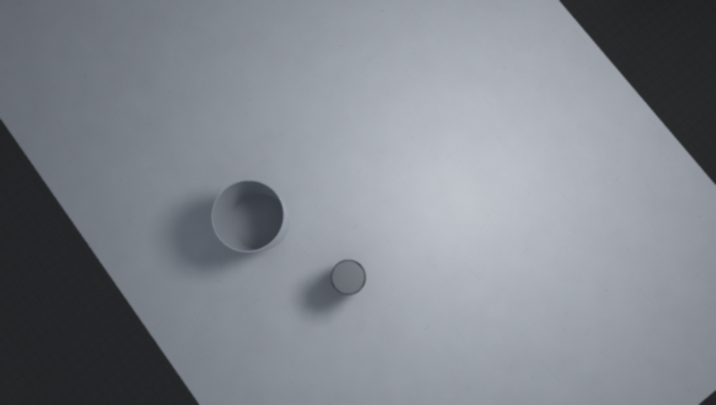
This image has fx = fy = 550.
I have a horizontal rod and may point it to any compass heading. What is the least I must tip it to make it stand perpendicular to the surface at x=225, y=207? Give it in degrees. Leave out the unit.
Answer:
3
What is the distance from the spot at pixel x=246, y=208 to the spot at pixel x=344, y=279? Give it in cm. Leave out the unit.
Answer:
28
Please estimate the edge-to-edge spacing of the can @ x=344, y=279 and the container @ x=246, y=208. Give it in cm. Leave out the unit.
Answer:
12
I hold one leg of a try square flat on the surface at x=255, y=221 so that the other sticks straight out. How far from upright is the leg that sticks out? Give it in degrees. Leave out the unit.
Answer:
0
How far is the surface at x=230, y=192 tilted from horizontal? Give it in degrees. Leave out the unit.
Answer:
87
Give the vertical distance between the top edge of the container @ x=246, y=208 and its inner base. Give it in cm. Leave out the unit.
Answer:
13
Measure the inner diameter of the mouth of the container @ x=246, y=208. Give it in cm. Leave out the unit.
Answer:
13
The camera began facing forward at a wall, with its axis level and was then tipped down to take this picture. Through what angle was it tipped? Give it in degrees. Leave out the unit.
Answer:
83
